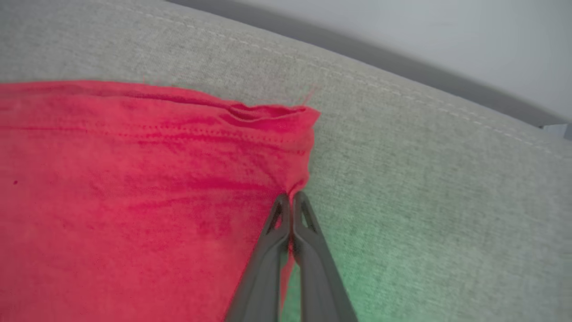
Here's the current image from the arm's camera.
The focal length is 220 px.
point (x=491, y=311) depth estimate	12.9 centimetres
